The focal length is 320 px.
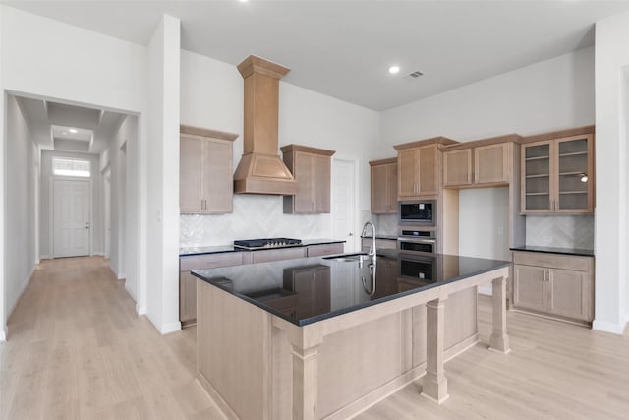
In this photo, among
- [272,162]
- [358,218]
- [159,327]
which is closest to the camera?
[159,327]

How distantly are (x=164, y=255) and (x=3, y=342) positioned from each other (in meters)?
1.63

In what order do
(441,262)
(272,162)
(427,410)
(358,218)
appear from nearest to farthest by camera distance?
1. (427,410)
2. (441,262)
3. (272,162)
4. (358,218)

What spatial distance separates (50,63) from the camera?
3.41m

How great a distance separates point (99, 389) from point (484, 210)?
5057 mm

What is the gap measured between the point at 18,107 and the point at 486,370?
255 inches

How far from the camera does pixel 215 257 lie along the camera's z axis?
371 cm

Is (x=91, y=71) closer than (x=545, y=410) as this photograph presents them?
No

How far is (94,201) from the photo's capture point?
9.36 m

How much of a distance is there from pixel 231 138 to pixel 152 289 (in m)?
2.05

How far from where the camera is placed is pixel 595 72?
12.1 ft

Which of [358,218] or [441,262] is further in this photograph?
[358,218]

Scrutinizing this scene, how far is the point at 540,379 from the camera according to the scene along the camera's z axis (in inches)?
96.0

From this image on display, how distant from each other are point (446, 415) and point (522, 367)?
106cm

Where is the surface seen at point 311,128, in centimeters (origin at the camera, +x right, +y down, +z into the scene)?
(-6, -141, 561)

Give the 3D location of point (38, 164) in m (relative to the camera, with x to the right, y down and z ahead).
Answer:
(-6.53, -1.07, 7.68)

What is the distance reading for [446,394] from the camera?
221cm

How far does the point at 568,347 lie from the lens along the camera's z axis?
304 centimetres

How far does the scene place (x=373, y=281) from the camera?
203 centimetres

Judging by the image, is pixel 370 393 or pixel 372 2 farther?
pixel 372 2

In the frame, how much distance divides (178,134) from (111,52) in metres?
1.35

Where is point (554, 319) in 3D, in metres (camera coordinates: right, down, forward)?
(2.83, 1.28, 3.82)

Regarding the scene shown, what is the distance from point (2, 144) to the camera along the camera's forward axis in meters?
3.18
